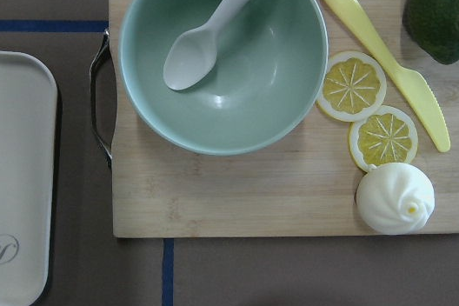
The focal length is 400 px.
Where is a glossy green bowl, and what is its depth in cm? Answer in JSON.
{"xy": [260, 89], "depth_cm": 30.4}
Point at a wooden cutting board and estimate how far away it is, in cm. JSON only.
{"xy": [287, 189], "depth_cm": 33.7}
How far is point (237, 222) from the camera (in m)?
0.338
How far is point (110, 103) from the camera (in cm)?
34.7
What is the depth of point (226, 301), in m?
0.355
